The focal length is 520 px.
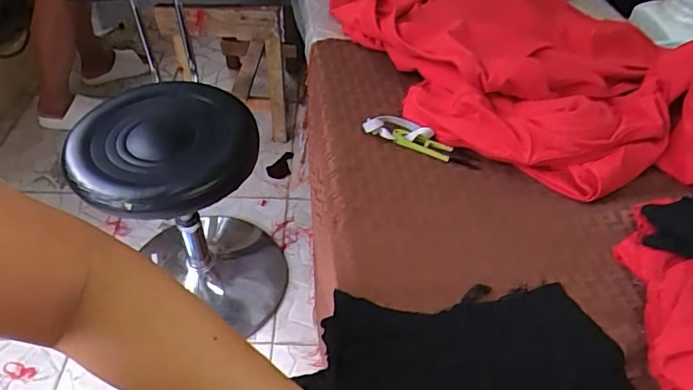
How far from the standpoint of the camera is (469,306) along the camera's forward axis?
0.44 metres

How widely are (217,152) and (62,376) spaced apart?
608 mm

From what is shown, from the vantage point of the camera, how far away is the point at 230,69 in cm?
179.3

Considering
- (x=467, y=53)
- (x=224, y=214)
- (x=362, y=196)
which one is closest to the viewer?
(x=362, y=196)

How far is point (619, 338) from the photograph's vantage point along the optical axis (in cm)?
43.1

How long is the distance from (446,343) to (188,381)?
0.659 feet

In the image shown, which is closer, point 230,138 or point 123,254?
point 123,254

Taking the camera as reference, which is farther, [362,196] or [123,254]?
[362,196]

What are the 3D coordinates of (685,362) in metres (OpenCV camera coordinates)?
(0.252, 0.124, 0.386)

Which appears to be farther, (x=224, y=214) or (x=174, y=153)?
(x=224, y=214)

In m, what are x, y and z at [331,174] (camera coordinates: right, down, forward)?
(-0.016, -0.022, 0.555)

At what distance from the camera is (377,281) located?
0.46 m

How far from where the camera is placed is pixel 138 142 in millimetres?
893

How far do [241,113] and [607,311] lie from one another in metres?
0.70

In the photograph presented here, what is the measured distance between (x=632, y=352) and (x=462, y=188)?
8.33 inches

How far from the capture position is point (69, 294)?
0.31 meters

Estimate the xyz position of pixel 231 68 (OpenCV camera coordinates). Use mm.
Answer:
(-397, -438, 1799)

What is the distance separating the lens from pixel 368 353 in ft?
1.34

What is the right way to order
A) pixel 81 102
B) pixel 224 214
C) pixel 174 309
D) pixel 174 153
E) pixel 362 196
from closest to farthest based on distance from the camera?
pixel 174 309
pixel 362 196
pixel 174 153
pixel 224 214
pixel 81 102

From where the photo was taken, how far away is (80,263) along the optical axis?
31.3 centimetres

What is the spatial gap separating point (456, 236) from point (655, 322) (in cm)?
17.4

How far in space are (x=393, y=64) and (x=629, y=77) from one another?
304 mm

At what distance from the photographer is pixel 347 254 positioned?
48.5 centimetres
